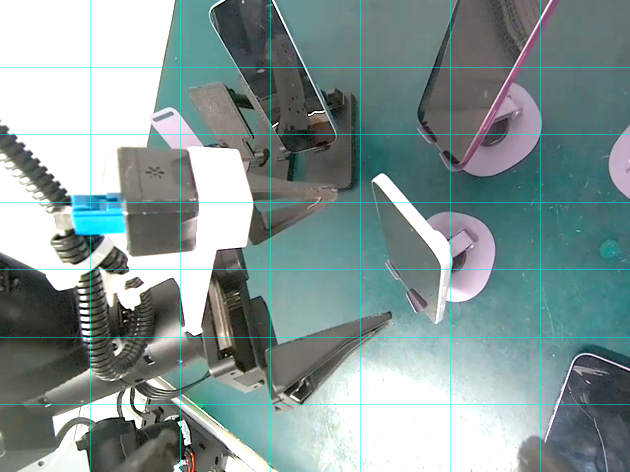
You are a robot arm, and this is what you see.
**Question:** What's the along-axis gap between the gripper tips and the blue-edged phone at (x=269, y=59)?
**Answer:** ~0.312 meters

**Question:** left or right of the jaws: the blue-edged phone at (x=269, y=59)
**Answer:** left

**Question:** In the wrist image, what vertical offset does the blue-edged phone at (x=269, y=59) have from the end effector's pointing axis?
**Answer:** up: 0.092 meters

